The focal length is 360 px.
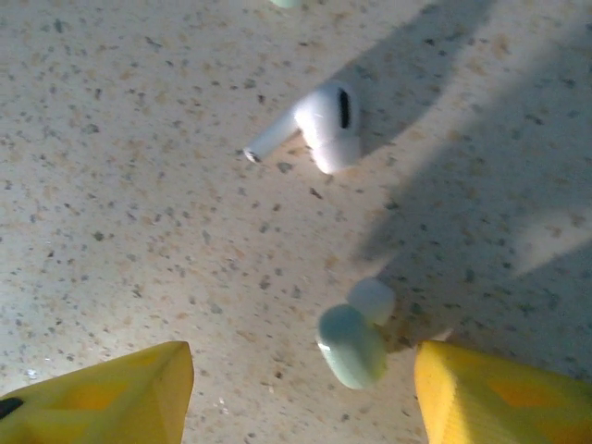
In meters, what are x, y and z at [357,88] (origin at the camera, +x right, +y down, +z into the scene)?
(0.016, -0.037, 0.097)

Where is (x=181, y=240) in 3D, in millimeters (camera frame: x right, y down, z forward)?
(-37, 5, 114)

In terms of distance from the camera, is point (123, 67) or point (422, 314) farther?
point (123, 67)

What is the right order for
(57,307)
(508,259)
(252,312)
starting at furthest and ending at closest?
(57,307)
(252,312)
(508,259)

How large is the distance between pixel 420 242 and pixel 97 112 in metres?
0.112

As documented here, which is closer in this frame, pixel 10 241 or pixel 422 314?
pixel 422 314

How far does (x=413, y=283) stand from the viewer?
0.311 feet

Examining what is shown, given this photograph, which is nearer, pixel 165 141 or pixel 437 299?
pixel 437 299

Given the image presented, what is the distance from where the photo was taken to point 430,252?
93 mm

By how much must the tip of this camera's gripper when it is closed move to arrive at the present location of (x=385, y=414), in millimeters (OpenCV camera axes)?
(23, 17, 5)

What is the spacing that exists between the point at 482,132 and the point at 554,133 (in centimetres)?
1.6

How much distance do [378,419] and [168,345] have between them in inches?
2.35

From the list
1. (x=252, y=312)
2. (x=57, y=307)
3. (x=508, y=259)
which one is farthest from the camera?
(x=57, y=307)

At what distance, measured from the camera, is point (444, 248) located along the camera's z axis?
0.302 ft

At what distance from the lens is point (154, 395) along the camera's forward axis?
71mm

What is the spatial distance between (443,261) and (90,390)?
0.278 feet

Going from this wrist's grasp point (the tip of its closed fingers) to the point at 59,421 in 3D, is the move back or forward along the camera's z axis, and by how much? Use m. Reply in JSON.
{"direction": "back", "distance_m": 0.035}

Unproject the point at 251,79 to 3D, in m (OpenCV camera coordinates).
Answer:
(-0.013, -0.043, 0.105)

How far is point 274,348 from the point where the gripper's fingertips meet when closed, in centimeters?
1.6

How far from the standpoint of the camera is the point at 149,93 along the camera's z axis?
0.379ft

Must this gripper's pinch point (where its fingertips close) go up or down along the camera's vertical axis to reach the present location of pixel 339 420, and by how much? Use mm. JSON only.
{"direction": "down", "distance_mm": 21}

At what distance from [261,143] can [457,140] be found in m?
0.051

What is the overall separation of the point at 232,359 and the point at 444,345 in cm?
6.2

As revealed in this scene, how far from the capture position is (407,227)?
95mm

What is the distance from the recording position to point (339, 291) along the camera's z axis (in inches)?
3.96

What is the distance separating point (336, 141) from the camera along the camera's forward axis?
88 millimetres

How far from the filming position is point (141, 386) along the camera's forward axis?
2.67 inches
